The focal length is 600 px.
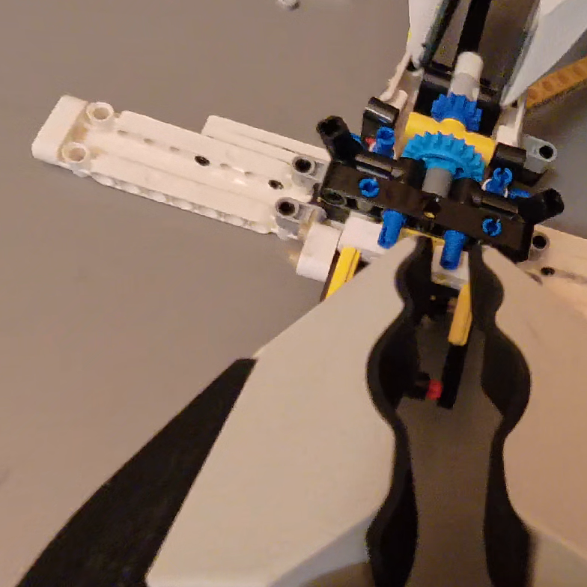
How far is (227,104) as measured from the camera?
0.234m

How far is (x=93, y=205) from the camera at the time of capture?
211mm

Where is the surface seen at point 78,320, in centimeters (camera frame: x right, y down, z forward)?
(-5.5, 0.7, 19.2)

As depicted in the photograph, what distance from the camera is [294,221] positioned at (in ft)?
0.599

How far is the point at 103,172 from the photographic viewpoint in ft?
0.683

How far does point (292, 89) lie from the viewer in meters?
0.240

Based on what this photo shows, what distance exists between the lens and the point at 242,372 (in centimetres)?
9.9

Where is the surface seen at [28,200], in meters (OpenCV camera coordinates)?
(-0.074, -0.028, 0.211)

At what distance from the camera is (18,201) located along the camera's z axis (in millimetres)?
210

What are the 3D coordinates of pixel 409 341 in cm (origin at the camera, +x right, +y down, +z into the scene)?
(2.0, 0.8, 9.9)

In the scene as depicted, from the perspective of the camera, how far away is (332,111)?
236 millimetres

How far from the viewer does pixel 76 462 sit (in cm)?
17.2

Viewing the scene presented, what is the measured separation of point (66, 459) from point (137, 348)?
1.30 inches
